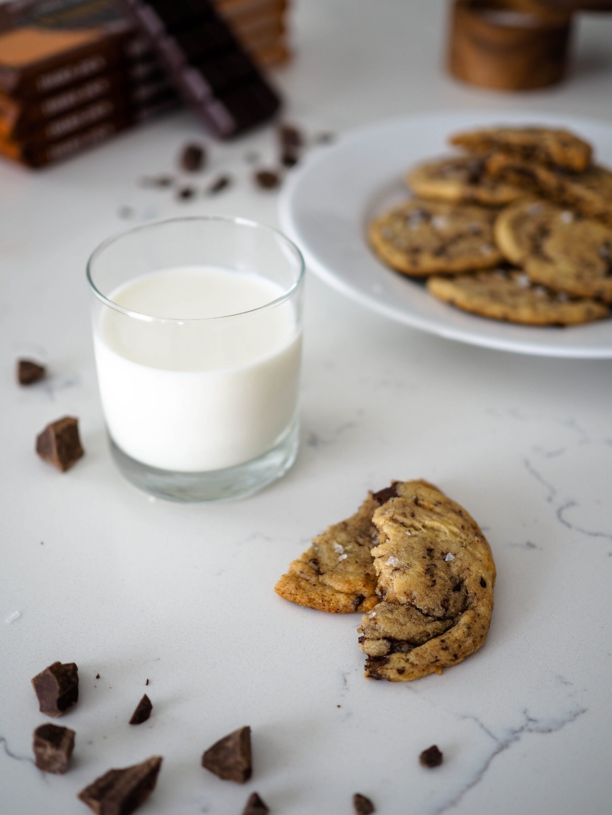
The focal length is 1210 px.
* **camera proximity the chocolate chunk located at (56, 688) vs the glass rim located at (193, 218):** The chocolate chunk
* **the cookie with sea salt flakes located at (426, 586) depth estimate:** 42 centimetres
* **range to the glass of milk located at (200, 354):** 43 centimetres
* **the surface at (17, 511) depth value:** 47 centimetres
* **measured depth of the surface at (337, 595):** 43 centimetres
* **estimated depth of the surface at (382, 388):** 54 centimetres
